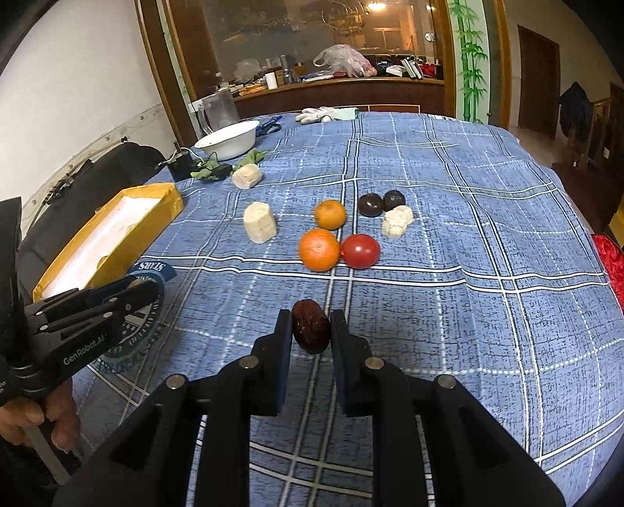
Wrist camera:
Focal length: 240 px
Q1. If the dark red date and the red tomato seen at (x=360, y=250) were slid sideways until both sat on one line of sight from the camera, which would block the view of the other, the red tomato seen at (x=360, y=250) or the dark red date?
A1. The dark red date

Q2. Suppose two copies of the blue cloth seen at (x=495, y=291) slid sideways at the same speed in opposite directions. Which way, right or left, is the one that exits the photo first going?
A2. Right

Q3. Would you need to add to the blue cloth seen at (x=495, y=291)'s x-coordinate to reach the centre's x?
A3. No

